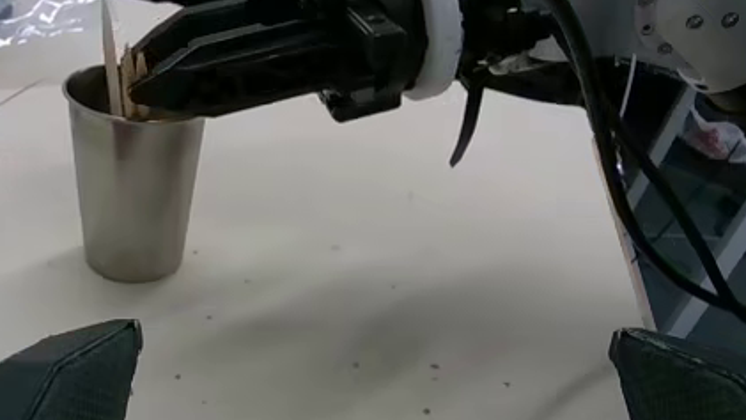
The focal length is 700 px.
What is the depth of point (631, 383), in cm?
9.7
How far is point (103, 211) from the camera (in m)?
0.316
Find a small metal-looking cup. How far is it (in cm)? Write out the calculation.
Position in the image: (135, 165)
Endpoints: (77, 179), (197, 164)
Apparent size = sqrt((197 - 77)^2 + (179 - 164)^2) = 121 px
Actual size ≈ 5.4 cm
Distance = focal length * actual size / apparent size = 700 * 5.4 / 121 = 31.2 cm
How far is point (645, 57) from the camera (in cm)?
27.6
